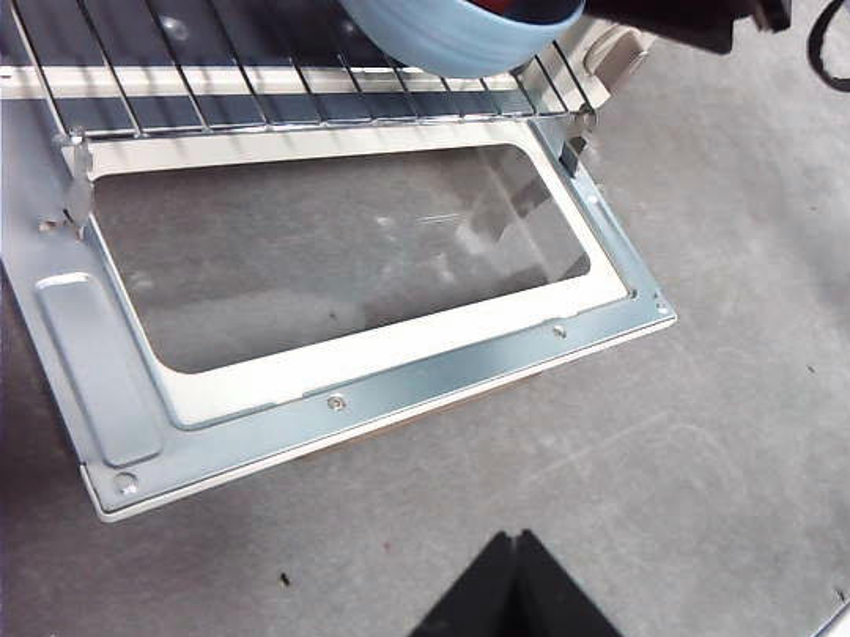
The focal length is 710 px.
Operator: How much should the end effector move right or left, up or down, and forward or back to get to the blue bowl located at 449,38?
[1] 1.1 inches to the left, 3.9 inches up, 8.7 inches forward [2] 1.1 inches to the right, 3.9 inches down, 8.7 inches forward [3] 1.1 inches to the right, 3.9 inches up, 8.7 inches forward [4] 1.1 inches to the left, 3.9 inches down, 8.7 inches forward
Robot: [1] 1.1 inches to the left, 3.9 inches up, 8.7 inches forward
